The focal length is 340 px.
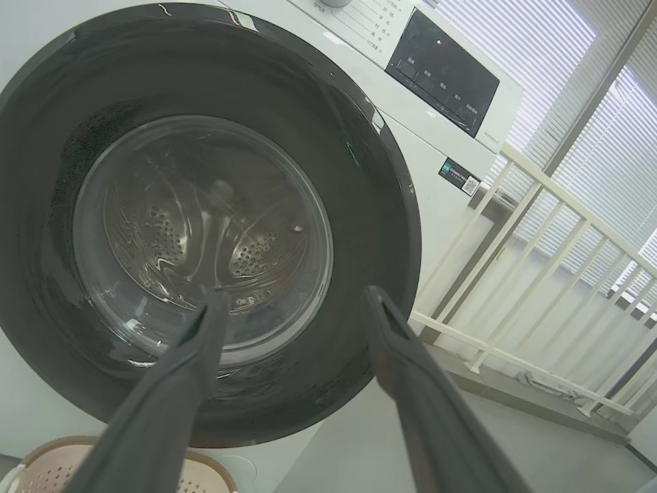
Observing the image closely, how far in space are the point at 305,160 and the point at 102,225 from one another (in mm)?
272

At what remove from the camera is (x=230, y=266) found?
1.525 ft

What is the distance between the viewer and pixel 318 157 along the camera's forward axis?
38.6cm

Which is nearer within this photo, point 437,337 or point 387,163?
point 387,163

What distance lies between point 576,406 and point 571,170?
1460mm

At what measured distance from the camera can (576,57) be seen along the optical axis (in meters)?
1.606

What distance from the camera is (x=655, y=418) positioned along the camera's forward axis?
81.63 inches

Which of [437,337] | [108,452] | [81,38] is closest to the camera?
[108,452]

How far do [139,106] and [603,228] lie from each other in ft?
6.841

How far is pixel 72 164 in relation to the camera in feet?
1.129

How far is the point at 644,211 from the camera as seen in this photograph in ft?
6.348

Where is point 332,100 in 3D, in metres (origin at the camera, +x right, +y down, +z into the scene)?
(0.005, -0.151, 0.354)

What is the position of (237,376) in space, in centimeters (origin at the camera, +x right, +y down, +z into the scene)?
(-12.5, 18.1, 44.4)

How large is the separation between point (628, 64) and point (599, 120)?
0.278 meters

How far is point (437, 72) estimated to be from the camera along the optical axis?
1.415ft

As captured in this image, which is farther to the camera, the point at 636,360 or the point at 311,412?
the point at 636,360

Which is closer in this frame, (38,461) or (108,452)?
(108,452)

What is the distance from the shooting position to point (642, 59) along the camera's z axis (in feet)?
5.417

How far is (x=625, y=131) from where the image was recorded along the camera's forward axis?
1758 millimetres

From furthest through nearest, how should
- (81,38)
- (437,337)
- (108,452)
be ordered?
(437,337), (81,38), (108,452)

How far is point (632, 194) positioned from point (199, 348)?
250.3 cm

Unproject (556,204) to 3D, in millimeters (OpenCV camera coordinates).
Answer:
(1124, -205, 1696)

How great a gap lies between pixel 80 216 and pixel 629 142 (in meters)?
2.381
